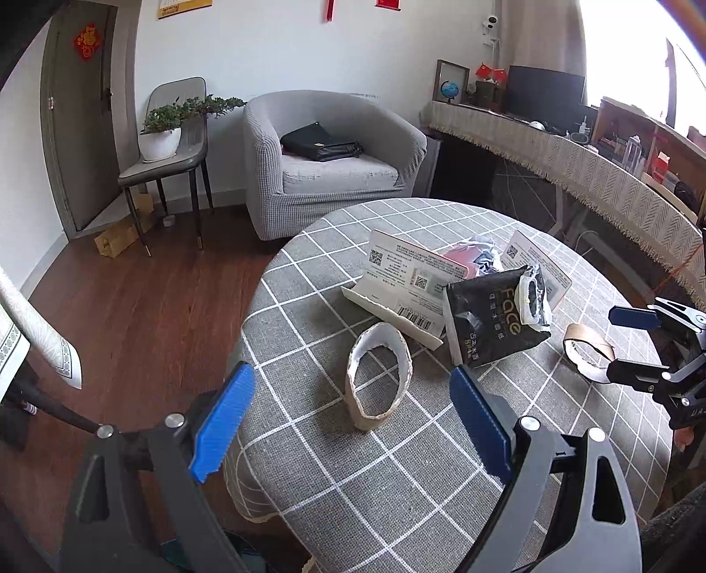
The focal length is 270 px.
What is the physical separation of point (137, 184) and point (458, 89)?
1.766 metres

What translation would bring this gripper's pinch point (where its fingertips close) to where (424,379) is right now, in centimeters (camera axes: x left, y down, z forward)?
(-4.5, 1.9, 2.5)

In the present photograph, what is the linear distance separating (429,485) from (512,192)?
1.737 m

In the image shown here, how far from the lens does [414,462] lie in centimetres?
11.6

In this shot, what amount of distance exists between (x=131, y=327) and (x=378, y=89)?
168.0 cm

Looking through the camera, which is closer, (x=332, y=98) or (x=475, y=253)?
(x=475, y=253)

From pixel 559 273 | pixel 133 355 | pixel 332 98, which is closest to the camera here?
pixel 559 273

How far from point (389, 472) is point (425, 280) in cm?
12.5

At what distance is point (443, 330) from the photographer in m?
0.181

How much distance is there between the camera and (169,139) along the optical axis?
85.5cm

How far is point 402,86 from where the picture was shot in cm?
123.4

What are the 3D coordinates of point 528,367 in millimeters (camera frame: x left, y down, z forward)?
(-131, 56, 164)

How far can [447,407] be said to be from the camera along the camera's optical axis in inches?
5.57

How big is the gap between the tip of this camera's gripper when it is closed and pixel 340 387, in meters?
0.026

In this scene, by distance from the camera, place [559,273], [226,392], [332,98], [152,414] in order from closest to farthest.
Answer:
[226,392] → [559,273] → [152,414] → [332,98]

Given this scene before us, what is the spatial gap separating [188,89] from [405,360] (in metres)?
1.560

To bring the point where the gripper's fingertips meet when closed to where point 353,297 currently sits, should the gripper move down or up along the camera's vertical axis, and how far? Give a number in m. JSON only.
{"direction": "up", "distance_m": 0.031}

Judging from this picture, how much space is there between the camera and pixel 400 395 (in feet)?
0.454

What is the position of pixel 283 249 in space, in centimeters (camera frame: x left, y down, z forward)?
(6.2, -4.0, 24.4)

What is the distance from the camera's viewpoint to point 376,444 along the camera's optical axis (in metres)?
0.123

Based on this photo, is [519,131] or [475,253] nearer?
[475,253]

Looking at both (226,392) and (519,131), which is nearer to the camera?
(226,392)

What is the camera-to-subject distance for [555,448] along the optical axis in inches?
2.10

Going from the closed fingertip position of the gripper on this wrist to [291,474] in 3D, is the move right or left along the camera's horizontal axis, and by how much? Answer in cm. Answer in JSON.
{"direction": "left", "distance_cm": 2.8}

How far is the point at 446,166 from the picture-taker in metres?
1.374

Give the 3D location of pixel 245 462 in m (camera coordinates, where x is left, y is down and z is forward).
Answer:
(0.054, 0.088, 0.112)

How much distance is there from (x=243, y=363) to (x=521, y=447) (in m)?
0.108
